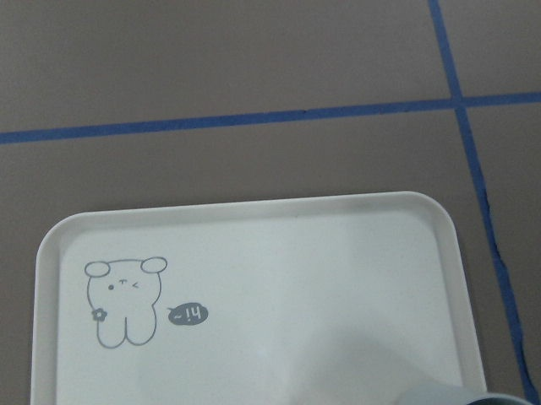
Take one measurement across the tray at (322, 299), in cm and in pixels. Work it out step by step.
True span: about 31.6 cm
Edges: (34, 320), (467, 293)
Apparent span = sqrt((467 - 34)^2 + (320 - 293)^2) = 434 px
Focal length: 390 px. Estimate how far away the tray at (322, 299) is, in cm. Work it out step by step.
Depth = focal length * true span / apparent span = 390 * 31.6 / 434 = 28.4 cm
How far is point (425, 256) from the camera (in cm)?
30.4
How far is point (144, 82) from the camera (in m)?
0.330
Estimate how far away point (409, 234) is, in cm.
30.8
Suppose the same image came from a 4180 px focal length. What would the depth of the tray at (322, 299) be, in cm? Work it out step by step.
Depth = focal length * true span / apparent span = 4180 * 31.6 / 434 = 304.4 cm
